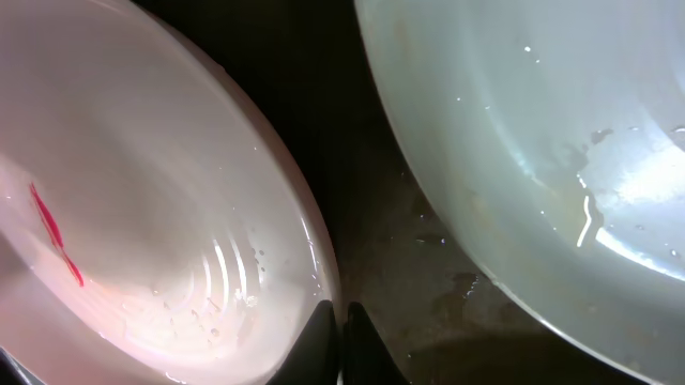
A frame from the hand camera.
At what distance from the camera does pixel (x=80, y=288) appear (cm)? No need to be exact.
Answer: Roughly 15 cm
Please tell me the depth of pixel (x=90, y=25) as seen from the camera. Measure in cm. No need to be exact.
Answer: Roughly 9 cm
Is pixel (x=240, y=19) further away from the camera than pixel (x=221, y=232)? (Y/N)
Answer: N
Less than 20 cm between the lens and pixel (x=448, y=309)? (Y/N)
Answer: Y
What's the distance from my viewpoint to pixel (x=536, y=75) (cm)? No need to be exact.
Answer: Roughly 7 cm
